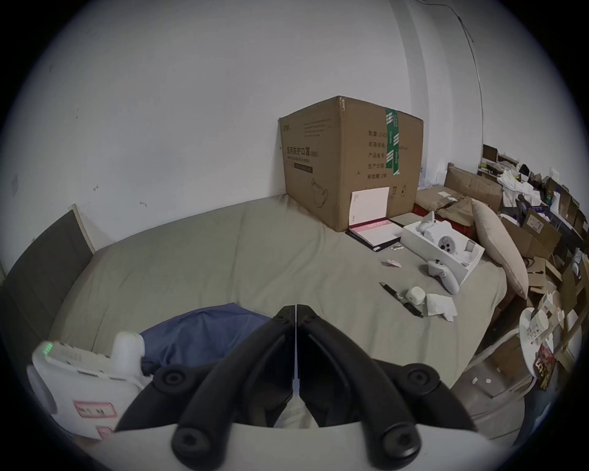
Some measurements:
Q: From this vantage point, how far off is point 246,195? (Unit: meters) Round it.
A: 1.05 meters, roughly.
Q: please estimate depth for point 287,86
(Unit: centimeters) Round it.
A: Estimated at 81 centimeters.
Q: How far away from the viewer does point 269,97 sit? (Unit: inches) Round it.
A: That's 32 inches.
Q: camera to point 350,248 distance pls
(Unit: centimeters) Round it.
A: Maybe 56 centimeters.
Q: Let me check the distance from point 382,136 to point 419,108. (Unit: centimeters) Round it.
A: 142 centimeters
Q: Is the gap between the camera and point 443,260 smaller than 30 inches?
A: yes
